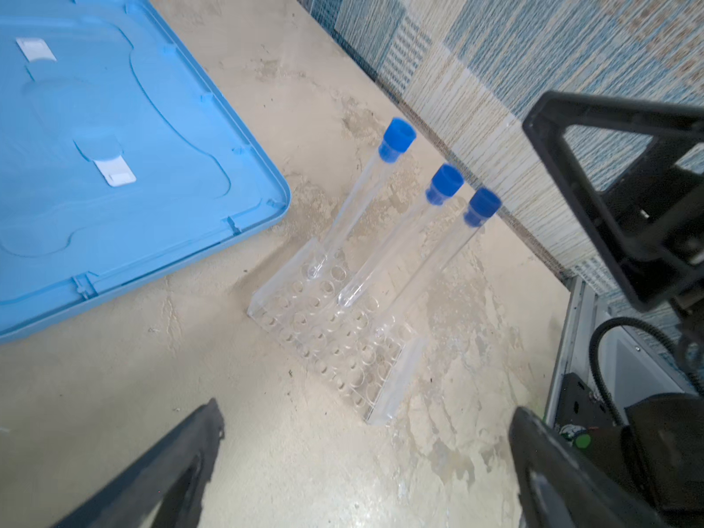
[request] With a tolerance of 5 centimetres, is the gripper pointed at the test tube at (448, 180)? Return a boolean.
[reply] false
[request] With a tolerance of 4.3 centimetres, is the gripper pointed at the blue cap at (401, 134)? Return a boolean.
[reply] false
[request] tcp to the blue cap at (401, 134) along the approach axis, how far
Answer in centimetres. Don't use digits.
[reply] eleven centimetres
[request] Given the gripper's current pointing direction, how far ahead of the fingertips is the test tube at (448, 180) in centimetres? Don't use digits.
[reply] ten centimetres
